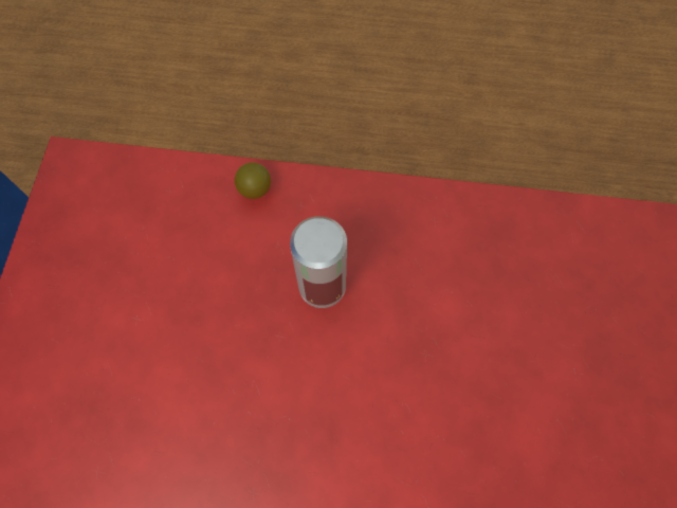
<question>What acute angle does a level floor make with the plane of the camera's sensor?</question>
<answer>22 degrees</answer>
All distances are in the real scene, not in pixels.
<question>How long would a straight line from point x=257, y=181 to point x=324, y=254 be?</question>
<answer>17.8 cm</answer>
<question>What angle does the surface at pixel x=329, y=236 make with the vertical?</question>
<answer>90 degrees</answer>
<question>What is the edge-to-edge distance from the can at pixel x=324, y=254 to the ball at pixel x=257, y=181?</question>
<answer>10.1 cm</answer>
